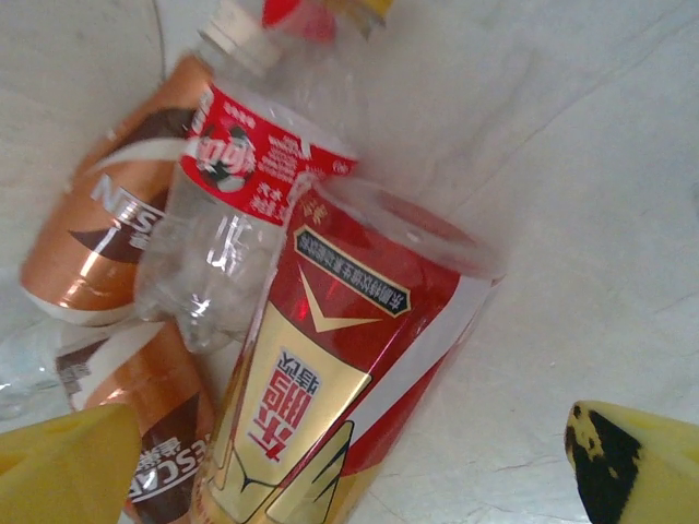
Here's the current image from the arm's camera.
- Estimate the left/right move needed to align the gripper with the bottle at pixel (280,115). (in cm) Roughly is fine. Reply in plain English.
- Lining my fingers up with the bottle at pixel (280,115) takes a sideways move of 2cm left.
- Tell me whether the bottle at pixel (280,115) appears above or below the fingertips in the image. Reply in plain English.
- The bottle at pixel (280,115) appears above the fingertips in the image.
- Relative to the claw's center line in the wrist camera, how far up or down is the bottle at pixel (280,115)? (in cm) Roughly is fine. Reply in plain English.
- The vertical component of the bottle at pixel (280,115)'s offset from the gripper axis, in the wrist image, is 5cm up.
